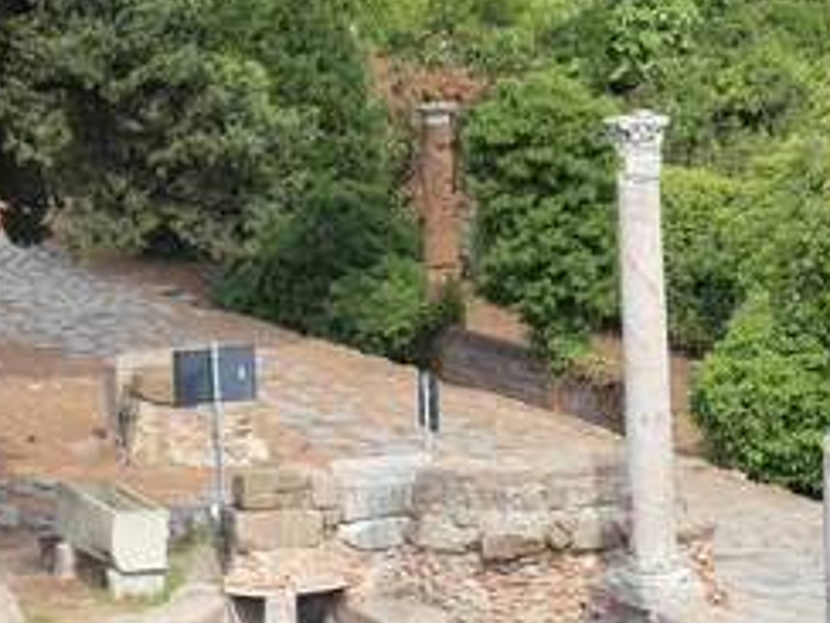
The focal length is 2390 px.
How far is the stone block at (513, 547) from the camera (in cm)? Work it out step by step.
Edge pixels: (480, 549), (545, 543)
Actual span ≈ 38.5 cm
Span in pixels = √((545 − 480)² + (549 − 543)²) = 65 px
Distance from the camera = focal length × actual span / span in pixels = 2390 × 38.5 / 65 = 1415.6 cm
